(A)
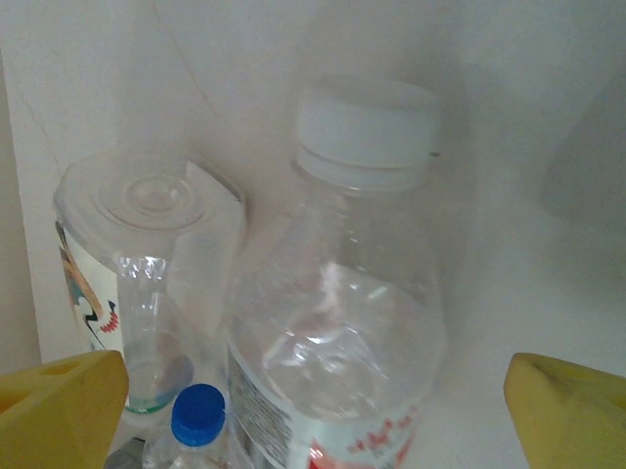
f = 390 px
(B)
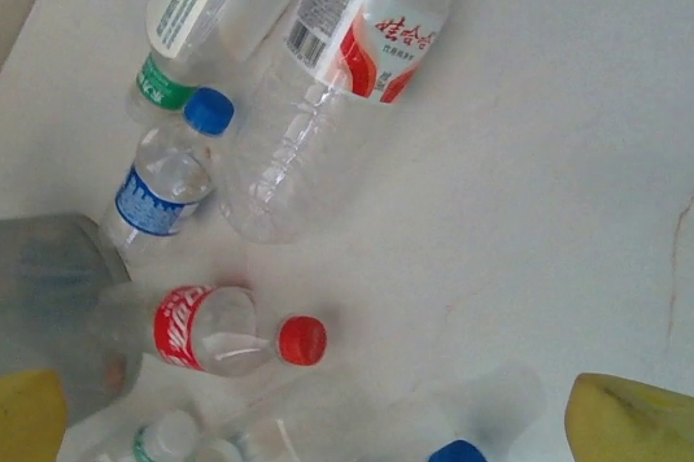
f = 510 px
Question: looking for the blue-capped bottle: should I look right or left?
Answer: Left

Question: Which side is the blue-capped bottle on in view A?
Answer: Left

